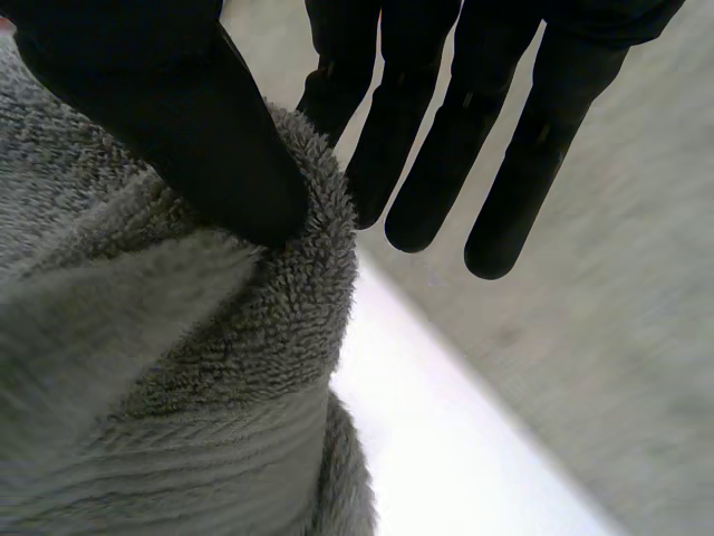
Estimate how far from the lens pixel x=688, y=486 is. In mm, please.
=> 481
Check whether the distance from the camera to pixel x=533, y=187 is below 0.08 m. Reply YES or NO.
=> NO.
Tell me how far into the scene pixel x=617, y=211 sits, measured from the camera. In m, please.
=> 0.518
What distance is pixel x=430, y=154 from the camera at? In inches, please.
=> 5.2
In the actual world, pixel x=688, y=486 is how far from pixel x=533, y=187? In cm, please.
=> 55.1
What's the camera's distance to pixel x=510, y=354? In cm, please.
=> 57.6
